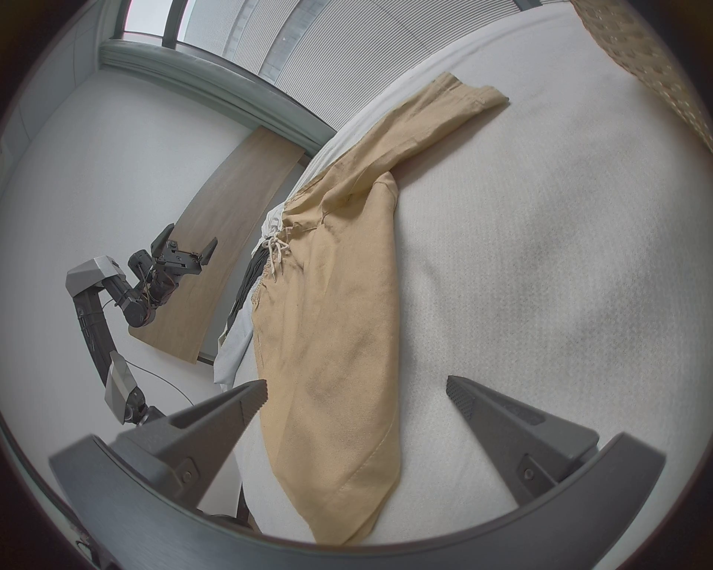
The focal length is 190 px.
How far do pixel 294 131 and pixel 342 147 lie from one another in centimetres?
91.1

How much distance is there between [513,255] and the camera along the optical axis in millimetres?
68

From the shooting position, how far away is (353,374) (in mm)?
91

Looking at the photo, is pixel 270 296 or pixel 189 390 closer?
pixel 270 296

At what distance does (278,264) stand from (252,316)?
0.406 feet

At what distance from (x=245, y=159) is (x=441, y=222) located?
1.36m

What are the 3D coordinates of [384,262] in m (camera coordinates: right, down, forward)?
(0.016, -0.013, 0.109)

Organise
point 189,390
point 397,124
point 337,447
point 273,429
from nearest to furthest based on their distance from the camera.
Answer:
point 337,447 < point 273,429 < point 397,124 < point 189,390

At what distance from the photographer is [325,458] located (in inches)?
3.05

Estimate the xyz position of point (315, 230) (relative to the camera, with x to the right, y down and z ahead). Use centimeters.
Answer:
(-5.9, -8.1, 27.0)

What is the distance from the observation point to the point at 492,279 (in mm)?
73

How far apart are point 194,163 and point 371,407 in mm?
1463

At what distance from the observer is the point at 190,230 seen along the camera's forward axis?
78.2 centimetres

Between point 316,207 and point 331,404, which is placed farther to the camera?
point 316,207

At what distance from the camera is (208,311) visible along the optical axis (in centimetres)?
80.5

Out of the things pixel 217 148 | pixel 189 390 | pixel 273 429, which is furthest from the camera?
pixel 217 148

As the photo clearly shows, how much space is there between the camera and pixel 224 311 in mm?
894

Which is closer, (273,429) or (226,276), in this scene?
(273,429)

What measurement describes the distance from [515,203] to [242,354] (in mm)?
494

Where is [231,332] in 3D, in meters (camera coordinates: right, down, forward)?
(-0.339, 0.127, 0.463)

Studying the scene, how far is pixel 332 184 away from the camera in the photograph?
325 mm

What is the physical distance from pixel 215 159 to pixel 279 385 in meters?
1.40

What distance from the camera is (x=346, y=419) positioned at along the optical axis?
8.2 cm
